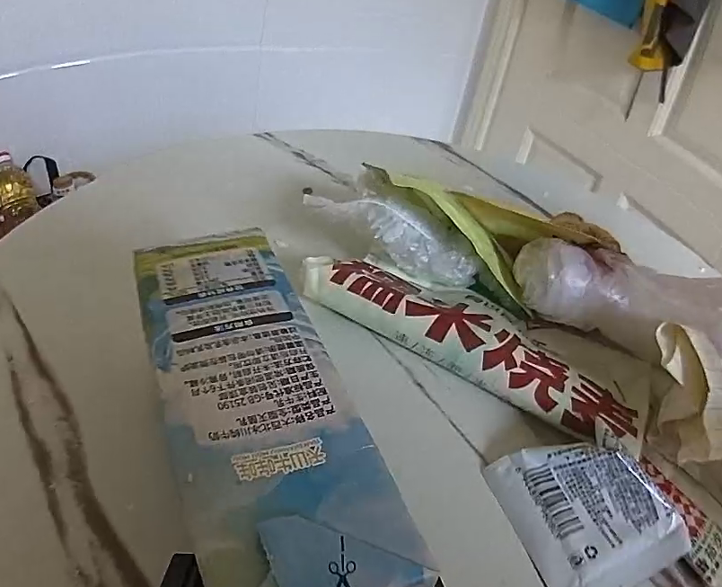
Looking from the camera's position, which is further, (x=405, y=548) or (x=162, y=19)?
(x=162, y=19)

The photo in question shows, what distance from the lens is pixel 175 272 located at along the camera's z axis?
5.87 inches

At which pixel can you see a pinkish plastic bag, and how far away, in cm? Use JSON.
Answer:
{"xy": [613, 283], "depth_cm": 21.9}

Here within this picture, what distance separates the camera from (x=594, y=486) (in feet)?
0.57

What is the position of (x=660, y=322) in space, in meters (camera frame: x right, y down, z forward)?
(0.125, 0.006, 0.216)

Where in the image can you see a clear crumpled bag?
(407, 229)

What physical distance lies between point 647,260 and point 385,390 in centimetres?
25.6

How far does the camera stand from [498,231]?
244 mm

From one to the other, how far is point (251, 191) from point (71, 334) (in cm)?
15.0

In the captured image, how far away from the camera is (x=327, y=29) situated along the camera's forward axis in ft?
3.81

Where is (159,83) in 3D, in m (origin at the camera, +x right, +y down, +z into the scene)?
(-0.384, -0.442, 1.050)

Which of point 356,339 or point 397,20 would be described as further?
point 397,20

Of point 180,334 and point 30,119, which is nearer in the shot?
point 180,334

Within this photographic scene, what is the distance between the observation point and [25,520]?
132 millimetres

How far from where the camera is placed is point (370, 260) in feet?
0.82

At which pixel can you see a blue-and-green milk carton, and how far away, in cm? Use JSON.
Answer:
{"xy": [263, 427], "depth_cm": 11.0}

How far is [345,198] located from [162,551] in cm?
23.5

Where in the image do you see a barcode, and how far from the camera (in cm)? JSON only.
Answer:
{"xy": [553, 495], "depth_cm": 16.9}

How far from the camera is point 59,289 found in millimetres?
221

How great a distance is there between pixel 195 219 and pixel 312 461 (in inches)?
8.18

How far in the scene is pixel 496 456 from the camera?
0.19 meters
